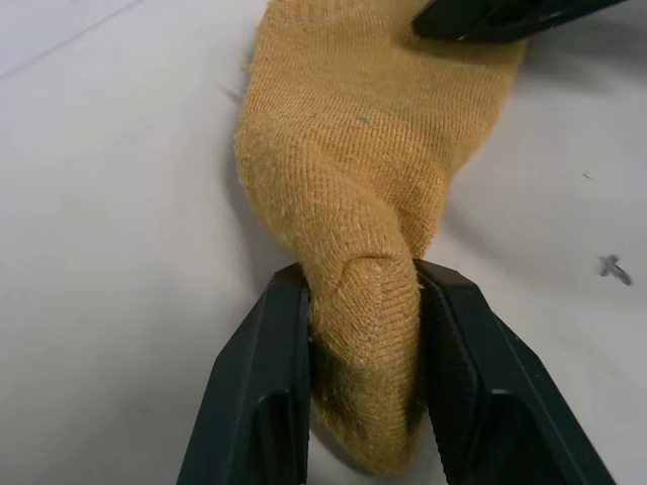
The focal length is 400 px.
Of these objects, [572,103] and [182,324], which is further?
[572,103]

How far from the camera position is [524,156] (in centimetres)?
11.5

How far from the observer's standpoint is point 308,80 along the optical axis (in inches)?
5.28

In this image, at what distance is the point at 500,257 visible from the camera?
10.0cm

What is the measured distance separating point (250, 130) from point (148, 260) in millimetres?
50

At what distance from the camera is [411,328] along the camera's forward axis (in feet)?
0.250

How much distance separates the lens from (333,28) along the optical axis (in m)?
0.143

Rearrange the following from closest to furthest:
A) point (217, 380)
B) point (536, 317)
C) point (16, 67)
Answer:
1. point (217, 380)
2. point (536, 317)
3. point (16, 67)

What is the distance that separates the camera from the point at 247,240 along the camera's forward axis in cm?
10.6

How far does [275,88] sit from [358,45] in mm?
34

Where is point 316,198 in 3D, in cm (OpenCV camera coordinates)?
(-0.2, -1.0, 9.0)

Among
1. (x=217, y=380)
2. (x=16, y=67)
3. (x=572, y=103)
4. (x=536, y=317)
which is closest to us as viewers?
(x=217, y=380)

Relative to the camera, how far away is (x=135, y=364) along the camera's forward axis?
0.323ft

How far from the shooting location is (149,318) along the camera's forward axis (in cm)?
10.4

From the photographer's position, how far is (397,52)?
13.8cm

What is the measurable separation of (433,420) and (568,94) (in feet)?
0.368

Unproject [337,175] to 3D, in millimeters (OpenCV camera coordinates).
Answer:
(3, -16, 95)

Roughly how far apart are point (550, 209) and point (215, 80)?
0.117 m

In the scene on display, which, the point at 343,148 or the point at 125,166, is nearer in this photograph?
the point at 343,148

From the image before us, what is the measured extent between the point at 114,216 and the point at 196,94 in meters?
0.053

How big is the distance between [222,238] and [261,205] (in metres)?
0.014

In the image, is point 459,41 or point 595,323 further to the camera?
point 459,41

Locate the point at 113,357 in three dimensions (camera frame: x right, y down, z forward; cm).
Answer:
(-5.4, 2.9, 10.0)
